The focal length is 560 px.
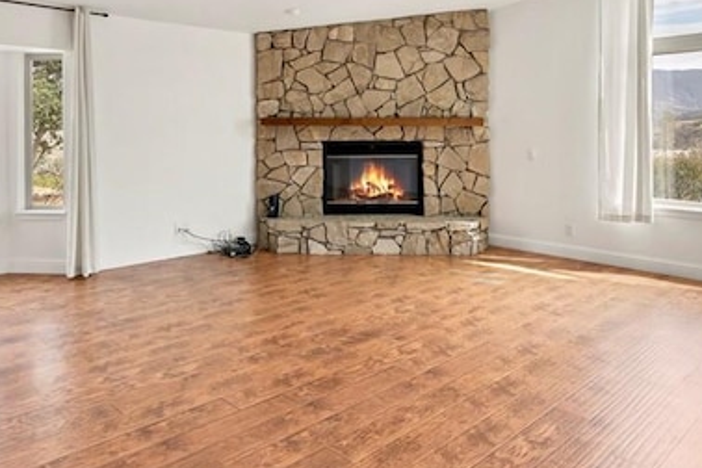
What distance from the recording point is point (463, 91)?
264 inches

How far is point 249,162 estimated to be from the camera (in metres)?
6.92

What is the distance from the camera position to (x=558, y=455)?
8.16 ft

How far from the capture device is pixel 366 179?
701 cm

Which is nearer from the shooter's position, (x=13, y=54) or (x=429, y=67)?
(x=13, y=54)

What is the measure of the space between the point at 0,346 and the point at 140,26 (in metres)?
3.57

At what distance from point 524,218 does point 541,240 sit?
1.02 ft

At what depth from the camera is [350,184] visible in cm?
701

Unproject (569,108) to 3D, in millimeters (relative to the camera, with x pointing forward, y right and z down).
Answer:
(6126, 2325, -1363)

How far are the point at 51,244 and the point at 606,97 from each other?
18.8 feet

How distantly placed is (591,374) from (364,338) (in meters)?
1.33

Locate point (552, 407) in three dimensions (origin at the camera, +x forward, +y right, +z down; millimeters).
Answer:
(2903, 961, 822)

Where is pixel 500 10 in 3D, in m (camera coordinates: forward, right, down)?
(6.54, 1.75, -2.64)

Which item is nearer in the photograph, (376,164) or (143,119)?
(143,119)

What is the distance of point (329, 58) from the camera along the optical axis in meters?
6.68

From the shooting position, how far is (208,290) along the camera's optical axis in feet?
16.3

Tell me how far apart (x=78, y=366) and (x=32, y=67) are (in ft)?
11.8

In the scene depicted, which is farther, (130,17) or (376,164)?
(376,164)

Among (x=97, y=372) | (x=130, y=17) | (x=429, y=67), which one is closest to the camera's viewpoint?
(x=97, y=372)

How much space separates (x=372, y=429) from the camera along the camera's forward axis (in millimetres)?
2659

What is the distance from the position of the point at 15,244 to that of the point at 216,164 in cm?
227

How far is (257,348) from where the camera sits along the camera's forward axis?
3.63 metres

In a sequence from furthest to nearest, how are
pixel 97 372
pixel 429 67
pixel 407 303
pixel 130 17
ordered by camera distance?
pixel 429 67
pixel 130 17
pixel 407 303
pixel 97 372
